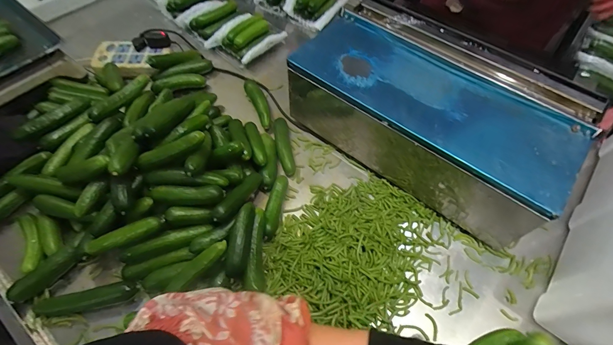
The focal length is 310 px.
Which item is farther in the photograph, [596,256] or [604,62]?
[604,62]

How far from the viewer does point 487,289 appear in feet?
1.73

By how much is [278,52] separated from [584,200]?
0.75m

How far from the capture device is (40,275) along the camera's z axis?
1.620ft

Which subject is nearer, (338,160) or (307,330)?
(307,330)

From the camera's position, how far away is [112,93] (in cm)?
64.0

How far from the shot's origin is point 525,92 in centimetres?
53.5

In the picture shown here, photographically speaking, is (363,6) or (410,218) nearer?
(410,218)

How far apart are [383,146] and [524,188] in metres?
0.27

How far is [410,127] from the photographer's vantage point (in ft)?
1.61

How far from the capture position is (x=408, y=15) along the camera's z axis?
24.78 inches

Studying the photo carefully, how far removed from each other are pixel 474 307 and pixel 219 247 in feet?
1.40

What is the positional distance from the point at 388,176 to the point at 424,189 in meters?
0.07

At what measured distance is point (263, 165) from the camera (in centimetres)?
60.5

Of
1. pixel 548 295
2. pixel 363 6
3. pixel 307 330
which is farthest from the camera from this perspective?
pixel 363 6

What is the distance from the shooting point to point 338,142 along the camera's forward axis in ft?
2.15

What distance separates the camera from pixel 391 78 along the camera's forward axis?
1.805ft

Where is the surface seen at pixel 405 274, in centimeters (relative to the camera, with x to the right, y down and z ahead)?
(16.9, 17.6, 53.4)

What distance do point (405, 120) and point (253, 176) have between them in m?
0.29

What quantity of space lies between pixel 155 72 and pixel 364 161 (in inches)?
20.68

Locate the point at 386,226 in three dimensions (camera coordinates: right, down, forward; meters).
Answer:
(0.149, 0.100, 0.576)

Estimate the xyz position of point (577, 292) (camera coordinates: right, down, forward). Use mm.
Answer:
(384, 169, 441)

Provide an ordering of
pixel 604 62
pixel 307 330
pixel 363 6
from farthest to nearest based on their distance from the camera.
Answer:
pixel 604 62
pixel 363 6
pixel 307 330
